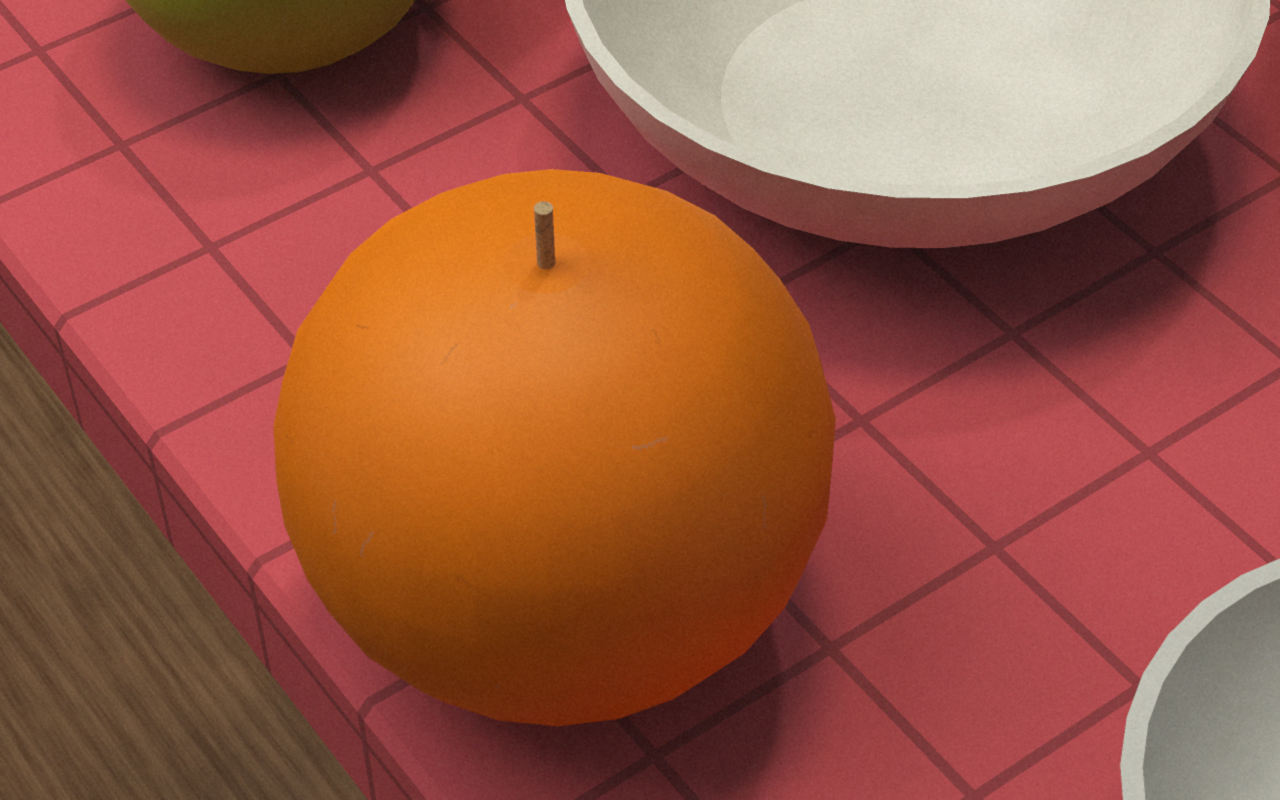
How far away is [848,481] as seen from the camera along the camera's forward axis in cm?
41.1

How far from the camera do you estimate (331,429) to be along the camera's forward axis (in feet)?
1.111

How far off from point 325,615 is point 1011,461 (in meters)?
0.115

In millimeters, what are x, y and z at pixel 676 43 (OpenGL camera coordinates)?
(7, 67, -469)

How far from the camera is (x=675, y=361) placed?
333 millimetres

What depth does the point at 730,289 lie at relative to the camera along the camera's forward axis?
344 mm

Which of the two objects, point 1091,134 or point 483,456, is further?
point 1091,134

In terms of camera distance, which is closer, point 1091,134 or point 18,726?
point 1091,134

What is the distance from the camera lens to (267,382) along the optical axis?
0.427m

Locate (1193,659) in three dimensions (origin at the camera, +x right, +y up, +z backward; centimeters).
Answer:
(7.9, -3.7, -35.8)

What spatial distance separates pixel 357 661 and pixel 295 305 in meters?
0.078

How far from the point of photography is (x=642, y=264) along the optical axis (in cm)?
34.1

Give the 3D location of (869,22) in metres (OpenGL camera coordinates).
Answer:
(0.044, 0.073, -0.482)

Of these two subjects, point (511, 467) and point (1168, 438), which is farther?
point (1168, 438)

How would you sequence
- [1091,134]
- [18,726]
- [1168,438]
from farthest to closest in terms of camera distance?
[18,726], [1091,134], [1168,438]

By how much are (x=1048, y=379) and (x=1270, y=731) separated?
0.267ft

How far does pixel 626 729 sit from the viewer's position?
1.241 ft

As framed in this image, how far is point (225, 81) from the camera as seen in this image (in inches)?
18.85

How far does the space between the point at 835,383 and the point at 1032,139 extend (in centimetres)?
6.9

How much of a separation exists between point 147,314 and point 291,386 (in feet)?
0.310

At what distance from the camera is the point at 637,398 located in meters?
0.330

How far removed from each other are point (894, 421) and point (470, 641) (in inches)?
4.30

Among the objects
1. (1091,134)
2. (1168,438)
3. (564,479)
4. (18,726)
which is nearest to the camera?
(564,479)
